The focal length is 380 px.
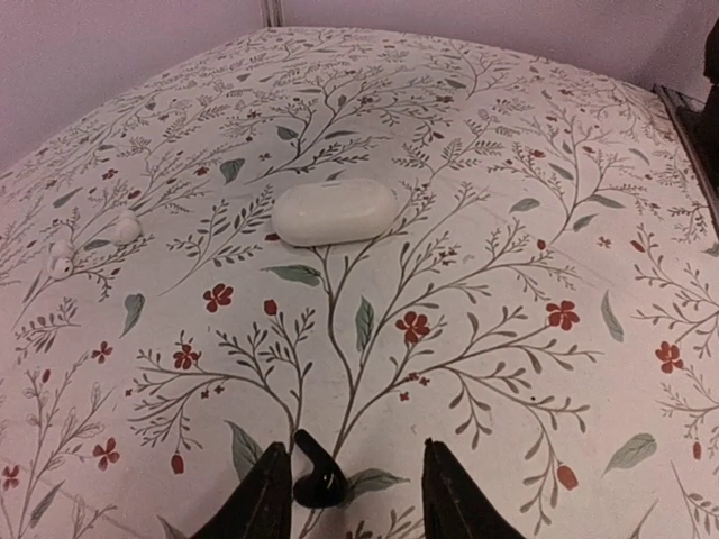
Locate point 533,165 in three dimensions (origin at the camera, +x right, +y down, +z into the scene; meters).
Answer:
(0.128, -0.072, 0.253)

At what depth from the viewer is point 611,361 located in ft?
0.474

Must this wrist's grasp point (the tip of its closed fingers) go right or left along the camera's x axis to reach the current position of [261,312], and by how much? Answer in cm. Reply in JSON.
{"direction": "left", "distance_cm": 4.5}

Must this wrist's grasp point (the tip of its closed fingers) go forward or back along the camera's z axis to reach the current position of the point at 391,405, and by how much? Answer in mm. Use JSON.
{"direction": "forward", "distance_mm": 47}

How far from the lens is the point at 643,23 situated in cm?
38.5

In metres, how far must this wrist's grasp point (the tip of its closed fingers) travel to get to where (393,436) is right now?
0.043

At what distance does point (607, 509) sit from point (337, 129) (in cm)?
30.1

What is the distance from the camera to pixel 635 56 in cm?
42.3

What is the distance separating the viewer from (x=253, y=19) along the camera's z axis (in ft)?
2.125

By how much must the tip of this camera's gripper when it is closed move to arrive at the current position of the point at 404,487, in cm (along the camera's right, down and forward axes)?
(1.7, 2.7, 2.5)

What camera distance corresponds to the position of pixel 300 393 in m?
0.146

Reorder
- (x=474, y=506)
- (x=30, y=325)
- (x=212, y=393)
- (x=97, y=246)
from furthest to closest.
1. (x=97, y=246)
2. (x=30, y=325)
3. (x=212, y=393)
4. (x=474, y=506)

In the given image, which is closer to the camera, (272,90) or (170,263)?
(170,263)

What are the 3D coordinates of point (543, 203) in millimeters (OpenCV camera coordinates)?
(119, -39, 222)

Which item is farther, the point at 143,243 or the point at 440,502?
the point at 143,243

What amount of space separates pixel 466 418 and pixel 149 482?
4.99 inches

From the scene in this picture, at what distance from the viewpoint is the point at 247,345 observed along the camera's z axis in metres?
0.163

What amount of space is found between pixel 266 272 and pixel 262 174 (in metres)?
0.094

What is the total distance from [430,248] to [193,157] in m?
0.205

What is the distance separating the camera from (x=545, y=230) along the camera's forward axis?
20.5 cm

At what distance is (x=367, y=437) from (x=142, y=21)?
643mm

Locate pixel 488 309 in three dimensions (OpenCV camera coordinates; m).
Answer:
(0.061, 0.021, 0.170)

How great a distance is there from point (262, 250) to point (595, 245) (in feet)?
0.629

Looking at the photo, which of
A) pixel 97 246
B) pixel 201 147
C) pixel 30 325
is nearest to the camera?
pixel 30 325

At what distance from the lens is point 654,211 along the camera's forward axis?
21.6 cm

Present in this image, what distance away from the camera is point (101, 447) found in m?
0.127

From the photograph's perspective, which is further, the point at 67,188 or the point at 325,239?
the point at 67,188
